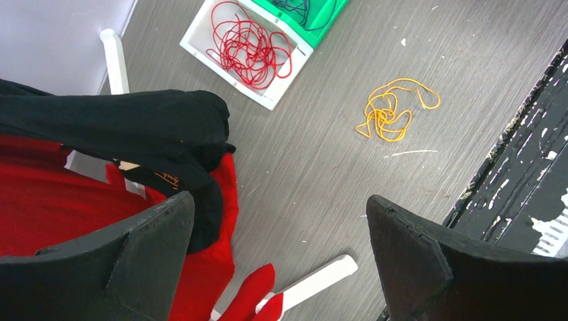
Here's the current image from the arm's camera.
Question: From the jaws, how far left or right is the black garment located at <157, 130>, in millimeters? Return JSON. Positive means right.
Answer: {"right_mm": -105}

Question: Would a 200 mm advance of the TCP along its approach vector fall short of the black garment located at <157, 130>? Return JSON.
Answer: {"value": false}

